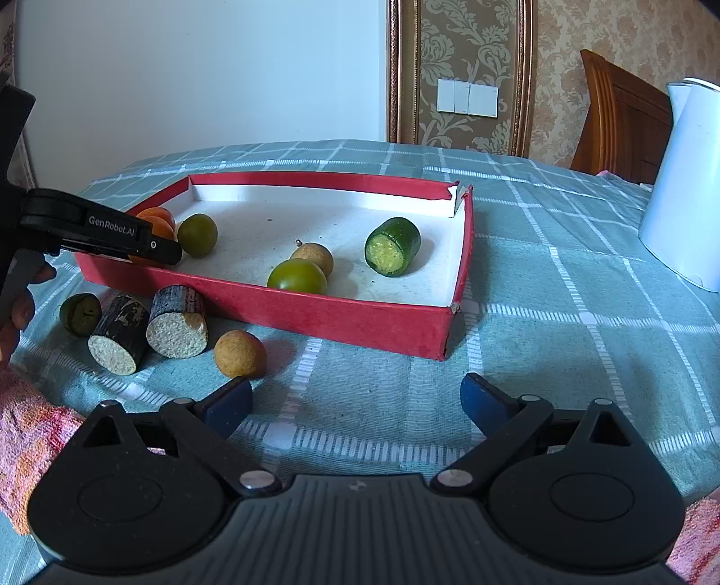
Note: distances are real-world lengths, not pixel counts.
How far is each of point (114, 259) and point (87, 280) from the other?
8.1 centimetres

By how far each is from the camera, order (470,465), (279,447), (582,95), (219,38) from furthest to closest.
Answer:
(582,95) > (219,38) > (279,447) > (470,465)

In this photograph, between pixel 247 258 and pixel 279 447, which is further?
pixel 247 258

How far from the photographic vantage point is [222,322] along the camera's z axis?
0.192 meters

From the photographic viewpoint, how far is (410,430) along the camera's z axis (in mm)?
138

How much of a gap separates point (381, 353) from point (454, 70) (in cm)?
81.8

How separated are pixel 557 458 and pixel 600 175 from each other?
3.363 feet

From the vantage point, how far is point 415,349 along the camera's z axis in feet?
0.551

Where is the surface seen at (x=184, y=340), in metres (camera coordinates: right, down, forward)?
(-0.093, 0.022, 0.163)

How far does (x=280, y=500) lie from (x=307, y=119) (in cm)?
92.5

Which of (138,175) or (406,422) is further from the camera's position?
(138,175)

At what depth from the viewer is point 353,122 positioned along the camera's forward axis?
2.691 feet

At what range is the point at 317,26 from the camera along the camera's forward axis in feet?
2.134

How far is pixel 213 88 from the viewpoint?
2.349 feet

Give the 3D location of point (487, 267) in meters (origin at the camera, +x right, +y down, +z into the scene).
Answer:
(0.099, -0.024, 0.242)

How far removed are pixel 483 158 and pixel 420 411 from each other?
51.8cm

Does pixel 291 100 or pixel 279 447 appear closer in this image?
pixel 279 447

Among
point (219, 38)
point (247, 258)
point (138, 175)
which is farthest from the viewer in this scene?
point (219, 38)

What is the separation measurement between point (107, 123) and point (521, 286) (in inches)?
44.46

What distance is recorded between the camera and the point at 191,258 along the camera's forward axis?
25.4 centimetres

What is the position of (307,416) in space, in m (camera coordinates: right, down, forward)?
(-0.022, 0.052, 0.144)

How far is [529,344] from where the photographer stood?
177 millimetres

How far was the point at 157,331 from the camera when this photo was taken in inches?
6.05
